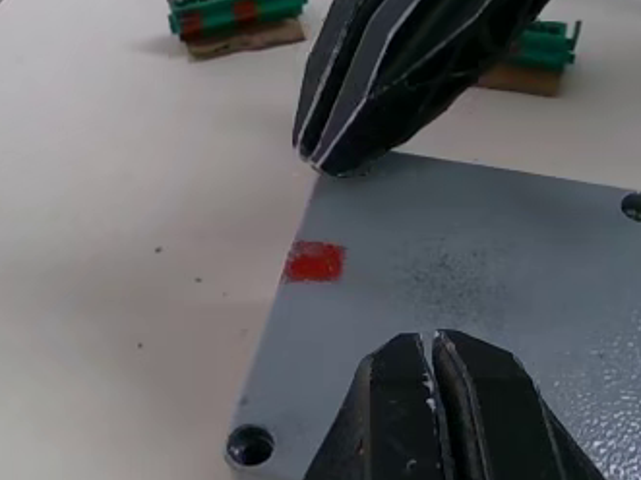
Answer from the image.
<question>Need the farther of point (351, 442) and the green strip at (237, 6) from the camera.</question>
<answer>The green strip at (237, 6).</answer>
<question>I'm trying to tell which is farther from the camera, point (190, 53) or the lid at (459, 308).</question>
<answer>Point (190, 53).</answer>
